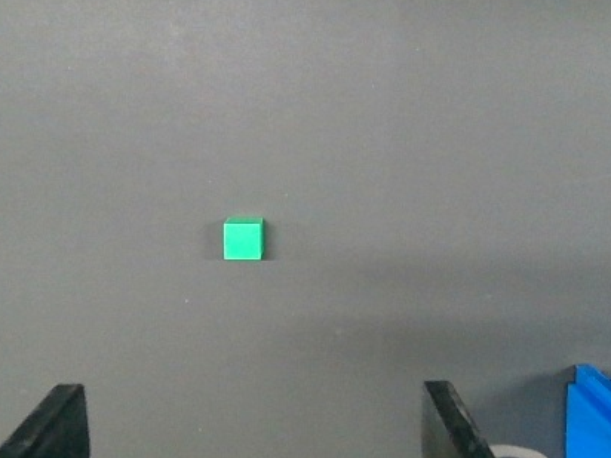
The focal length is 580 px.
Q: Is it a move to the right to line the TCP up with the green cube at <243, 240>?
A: No
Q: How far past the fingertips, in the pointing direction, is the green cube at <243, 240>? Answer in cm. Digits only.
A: 38.9
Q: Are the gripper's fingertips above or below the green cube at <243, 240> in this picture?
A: Below
